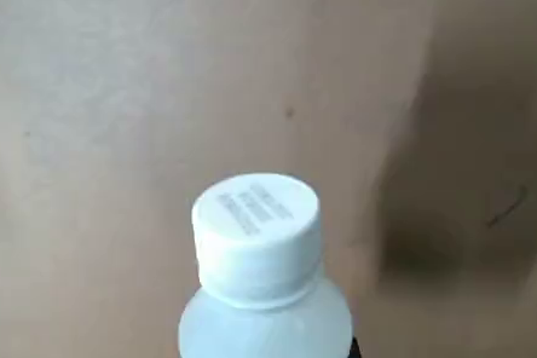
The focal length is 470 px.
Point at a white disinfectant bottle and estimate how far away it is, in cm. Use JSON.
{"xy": [265, 331], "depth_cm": 10.2}
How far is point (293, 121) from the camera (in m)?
0.166
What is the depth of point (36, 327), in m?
0.276
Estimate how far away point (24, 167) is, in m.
0.205
